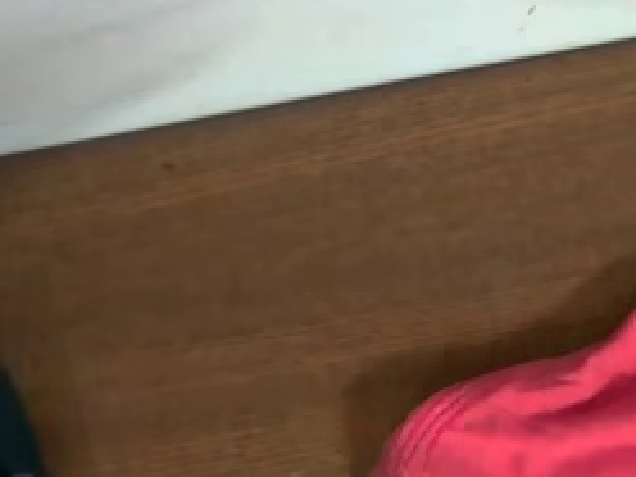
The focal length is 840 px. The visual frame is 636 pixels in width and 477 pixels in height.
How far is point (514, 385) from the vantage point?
0.876 feet

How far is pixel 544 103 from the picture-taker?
0.999 ft

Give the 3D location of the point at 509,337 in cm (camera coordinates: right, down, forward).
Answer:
(6.7, 3.5, 28.6)

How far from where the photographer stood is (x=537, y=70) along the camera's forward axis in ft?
1.01

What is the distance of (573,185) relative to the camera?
295 millimetres

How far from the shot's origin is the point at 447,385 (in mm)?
286

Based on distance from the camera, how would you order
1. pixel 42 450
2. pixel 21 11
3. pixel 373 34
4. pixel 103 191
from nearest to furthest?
pixel 21 11, pixel 373 34, pixel 42 450, pixel 103 191

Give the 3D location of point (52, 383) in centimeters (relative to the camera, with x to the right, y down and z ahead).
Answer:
(-8.9, 5.0, 30.9)

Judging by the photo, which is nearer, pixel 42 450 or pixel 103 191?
pixel 42 450

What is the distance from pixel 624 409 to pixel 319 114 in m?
0.15

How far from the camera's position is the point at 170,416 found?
0.982 feet

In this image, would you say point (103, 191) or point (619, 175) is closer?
point (619, 175)

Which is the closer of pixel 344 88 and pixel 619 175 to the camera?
pixel 619 175

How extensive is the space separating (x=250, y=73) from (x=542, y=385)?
0.480ft

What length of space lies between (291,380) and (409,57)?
12.2 cm

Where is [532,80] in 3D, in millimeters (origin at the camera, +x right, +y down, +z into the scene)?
(82, -60, 308)

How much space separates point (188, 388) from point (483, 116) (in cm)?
14.4

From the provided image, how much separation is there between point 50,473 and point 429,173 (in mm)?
166

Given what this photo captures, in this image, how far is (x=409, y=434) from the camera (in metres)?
0.27

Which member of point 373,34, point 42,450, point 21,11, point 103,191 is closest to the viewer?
point 21,11

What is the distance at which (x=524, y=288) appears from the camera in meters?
0.29

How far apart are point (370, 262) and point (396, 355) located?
34mm

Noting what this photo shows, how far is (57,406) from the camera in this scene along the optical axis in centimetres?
30.7
